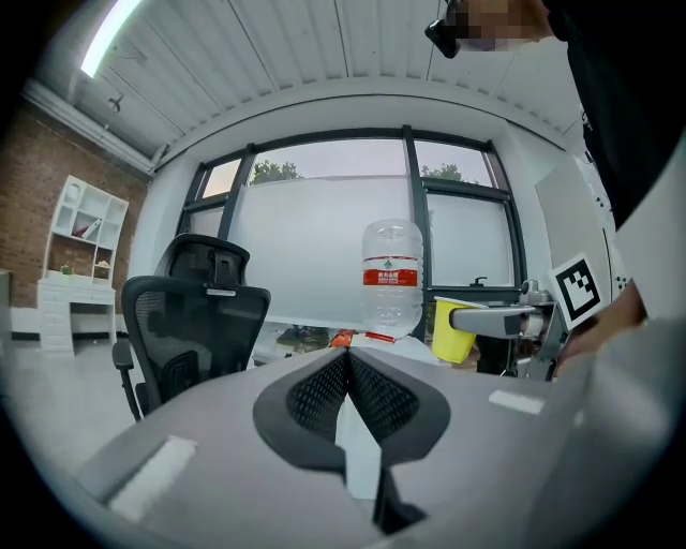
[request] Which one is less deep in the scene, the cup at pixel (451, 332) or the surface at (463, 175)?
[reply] the cup at pixel (451, 332)
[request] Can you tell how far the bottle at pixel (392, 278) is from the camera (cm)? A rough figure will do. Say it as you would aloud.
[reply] fifty-one centimetres
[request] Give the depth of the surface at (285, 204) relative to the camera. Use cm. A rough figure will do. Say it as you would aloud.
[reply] one hundred twenty-six centimetres
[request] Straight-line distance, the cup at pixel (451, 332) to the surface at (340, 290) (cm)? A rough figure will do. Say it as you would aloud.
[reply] ninety-six centimetres
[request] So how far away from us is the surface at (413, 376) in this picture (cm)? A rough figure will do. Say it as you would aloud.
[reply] seven centimetres
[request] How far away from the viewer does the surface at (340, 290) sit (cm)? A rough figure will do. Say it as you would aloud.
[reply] one hundred twelve centimetres
